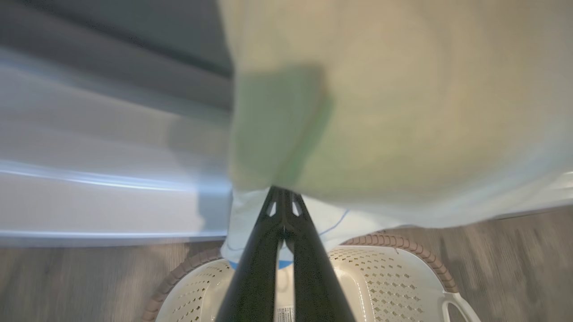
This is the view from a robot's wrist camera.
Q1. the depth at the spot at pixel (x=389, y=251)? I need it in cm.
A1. Roughly 22.2 cm.

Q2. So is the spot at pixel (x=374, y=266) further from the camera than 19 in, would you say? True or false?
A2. False

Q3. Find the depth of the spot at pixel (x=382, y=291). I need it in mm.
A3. I'd estimate 267 mm.

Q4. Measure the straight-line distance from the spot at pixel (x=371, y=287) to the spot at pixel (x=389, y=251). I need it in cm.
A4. approx 9.6 cm

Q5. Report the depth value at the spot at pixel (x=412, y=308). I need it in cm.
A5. Its depth is about 22.8 cm.

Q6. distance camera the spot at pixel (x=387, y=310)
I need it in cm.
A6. The depth is 26.3 cm.

